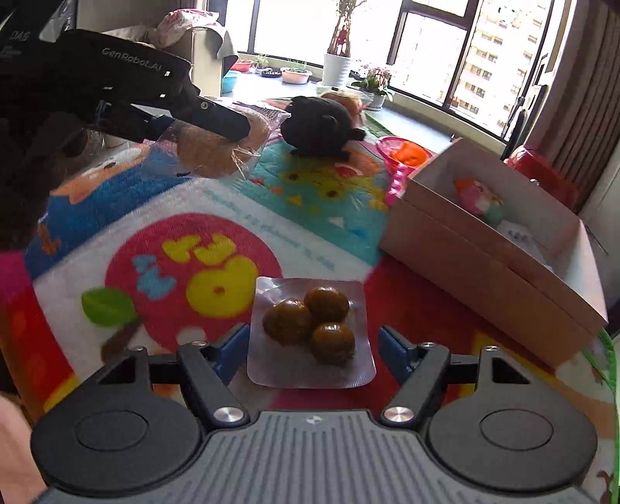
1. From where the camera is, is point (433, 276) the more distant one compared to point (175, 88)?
Yes
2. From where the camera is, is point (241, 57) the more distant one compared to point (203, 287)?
Yes
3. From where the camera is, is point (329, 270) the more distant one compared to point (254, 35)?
No
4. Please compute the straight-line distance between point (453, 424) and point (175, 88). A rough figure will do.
Approx. 0.18 m
